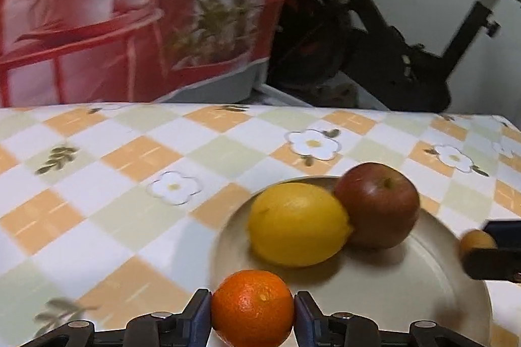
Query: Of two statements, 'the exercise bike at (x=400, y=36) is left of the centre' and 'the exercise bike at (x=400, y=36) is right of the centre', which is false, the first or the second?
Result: The first.
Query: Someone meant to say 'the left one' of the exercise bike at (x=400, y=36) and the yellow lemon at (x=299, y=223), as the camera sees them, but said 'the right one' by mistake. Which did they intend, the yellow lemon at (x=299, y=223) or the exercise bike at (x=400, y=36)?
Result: The yellow lemon.
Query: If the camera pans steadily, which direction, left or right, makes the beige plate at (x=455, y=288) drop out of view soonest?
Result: Left.
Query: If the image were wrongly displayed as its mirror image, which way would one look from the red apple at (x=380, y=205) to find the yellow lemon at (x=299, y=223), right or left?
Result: Right.
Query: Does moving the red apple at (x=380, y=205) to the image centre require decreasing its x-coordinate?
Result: Yes.
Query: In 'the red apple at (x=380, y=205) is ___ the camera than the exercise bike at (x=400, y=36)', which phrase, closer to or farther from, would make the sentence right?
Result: Closer to.
